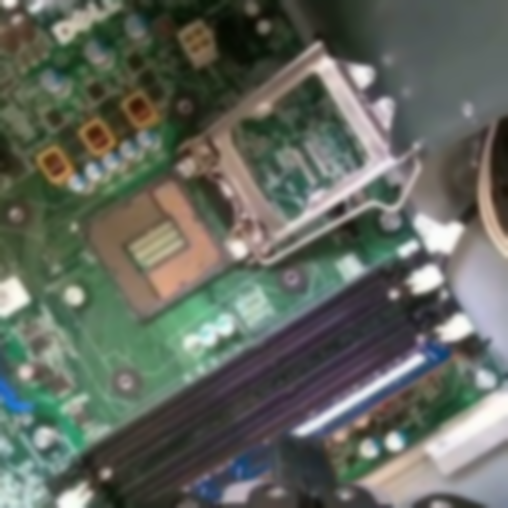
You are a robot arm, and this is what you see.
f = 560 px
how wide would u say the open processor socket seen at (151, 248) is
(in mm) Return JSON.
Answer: {"result_mm": 39}
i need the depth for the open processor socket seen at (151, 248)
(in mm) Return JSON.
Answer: {"result_mm": 212}
